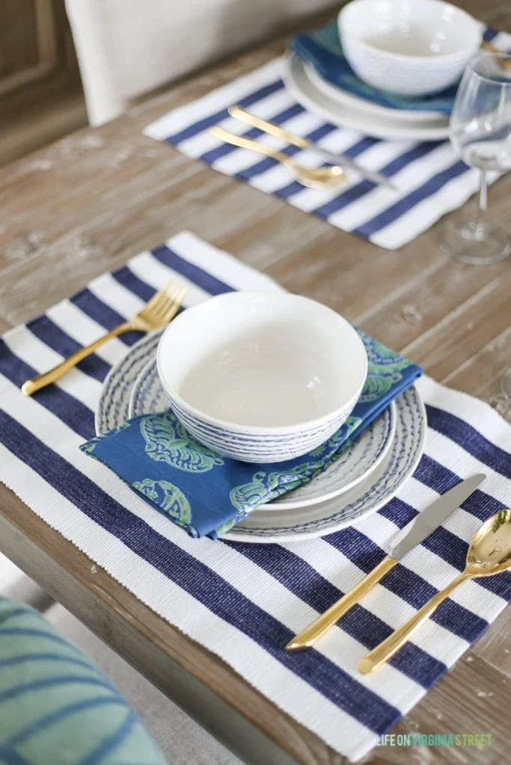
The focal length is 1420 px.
Estimate depth: the folded cloth napkin at pixel (223, 478).
1. 183.7 centimeters
2. 36.5 centimeters
3. 62.5 centimeters
4. 107.2 centimeters
4. 107.2 centimeters
what is distance of the white ceramic bowl at pixel (262, 373) to the camera
1. 54.0 centimeters
2. 116.8 centimeters
3. 546.9 centimeters
4. 252.7 centimeters
2. 116.8 centimeters
Report the depth value at pixel (328, 338).
1. 223.7 centimeters
2. 30.3 centimeters
3. 114.9 centimeters
4. 59.0 centimeters
3. 114.9 centimeters
